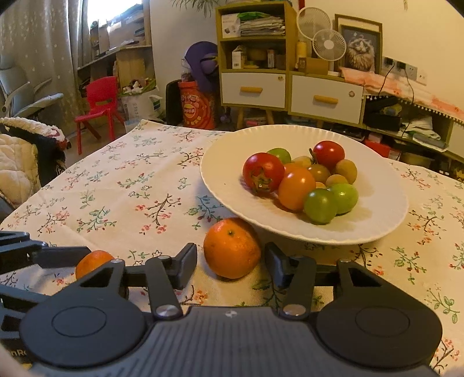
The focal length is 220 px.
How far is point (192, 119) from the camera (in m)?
1.345
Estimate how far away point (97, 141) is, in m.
1.469
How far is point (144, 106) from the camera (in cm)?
139.9
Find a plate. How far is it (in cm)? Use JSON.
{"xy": [380, 210], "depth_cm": 15.7}
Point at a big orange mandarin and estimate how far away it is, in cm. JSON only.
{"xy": [231, 244], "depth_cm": 13.7}
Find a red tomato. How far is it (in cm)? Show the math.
Pixel: (263, 172)
Edges: (242, 170), (284, 174)
Span in the image = sqrt((284 - 242)^2 + (174 - 170)^2) = 42 px
Physical span: about 3.8 cm
Depth = focal length * physical span / span in the image = 220 * 3.8 / 42 = 19.9 cm
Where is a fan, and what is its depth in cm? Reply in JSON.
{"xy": [329, 45], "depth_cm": 82.8}
